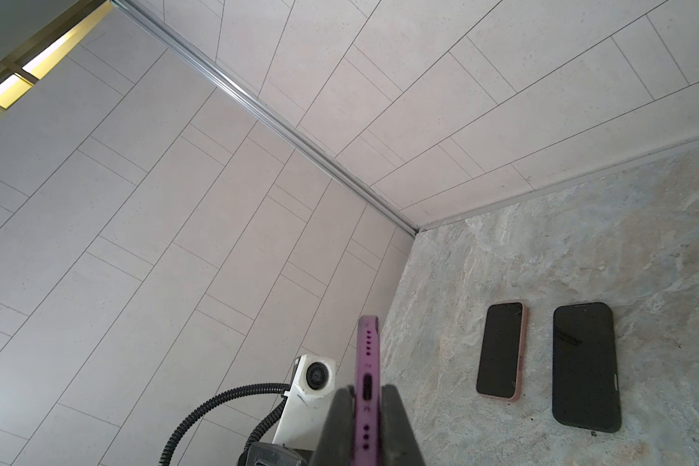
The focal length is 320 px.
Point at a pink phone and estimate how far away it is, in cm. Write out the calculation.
Location: (499, 381)
Edges: (481, 348), (524, 352)
Apparent size = sqrt((524 - 481)**2 + (352 - 348)**2) = 43 px
Actual size ~ 6.8 cm
Distance from the camera = focal length * actual size / apparent size = 320 * 6.8 / 43 = 50.6 cm
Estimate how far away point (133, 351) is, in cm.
65.0
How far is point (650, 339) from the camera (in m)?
0.378
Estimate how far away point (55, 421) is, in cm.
57.5
